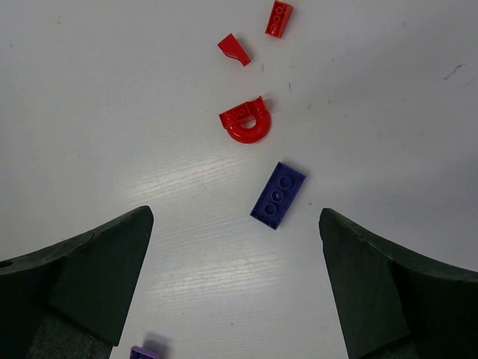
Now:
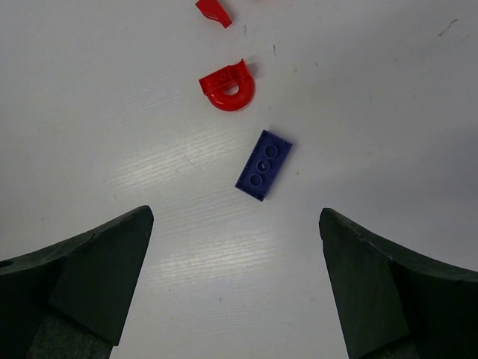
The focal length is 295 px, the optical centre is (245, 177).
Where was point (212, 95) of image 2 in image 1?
[231, 128]
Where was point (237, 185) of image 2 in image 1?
[251, 214]
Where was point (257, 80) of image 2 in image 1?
[273, 114]
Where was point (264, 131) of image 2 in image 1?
[278, 163]
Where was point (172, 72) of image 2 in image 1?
[193, 105]
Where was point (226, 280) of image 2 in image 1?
[238, 306]
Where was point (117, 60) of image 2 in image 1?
[142, 92]
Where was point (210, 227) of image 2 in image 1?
[225, 253]
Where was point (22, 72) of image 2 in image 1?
[52, 100]
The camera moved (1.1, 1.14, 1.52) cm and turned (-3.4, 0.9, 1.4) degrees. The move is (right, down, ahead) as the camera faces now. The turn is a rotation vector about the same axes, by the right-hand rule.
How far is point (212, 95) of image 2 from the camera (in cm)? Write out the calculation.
Match in image 1: (231, 128)
Lens distortion: small
Corrected for the turn = (231, 128) rotated by (3.4, -0.9, -1.4) degrees = (225, 110)
Disparity in y = 110 - 95 = 15 px
Pixels from centre = 110 - 177 = -67 px
Depth = (focal length · move down - pixels from centre · move ahead) / disparity = (295 · 1.14 - (-67) · 1.52) / 15 = (336.3 - (-101.84)) / 15 = 438.14 / 15 = 29.2 cm
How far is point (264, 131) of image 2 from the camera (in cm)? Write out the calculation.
Match in image 1: (278, 163)
Lens distortion: small
Corrected for the turn = (278, 163) rotated by (3.4, -0.9, -1.4) degrees = (273, 145)
Disparity in y = 145 - 131 = 14 px
Pixels from centre = 145 - 177 = -32 px
Depth = (focal length · move down - pixels from centre · move ahead) / disparity = (295 · 1.14 - (-32) · 1.52) / 14 = (336.3 - (-48.64)) / 14 = 384.94 / 14 = 27.5 cm
